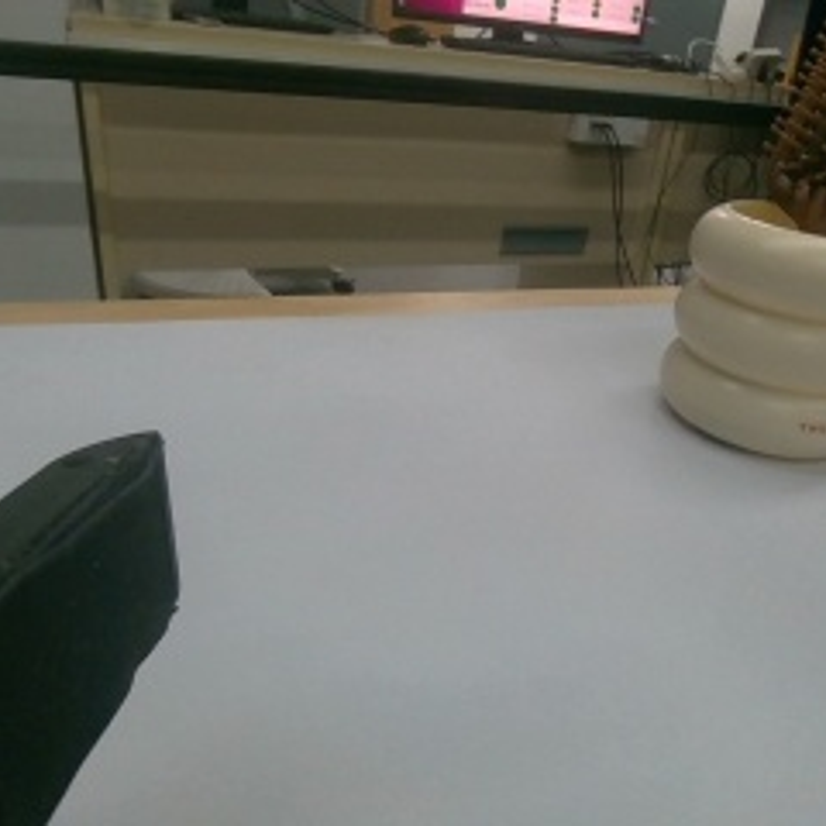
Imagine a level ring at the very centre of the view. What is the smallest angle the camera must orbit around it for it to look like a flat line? 27 deg
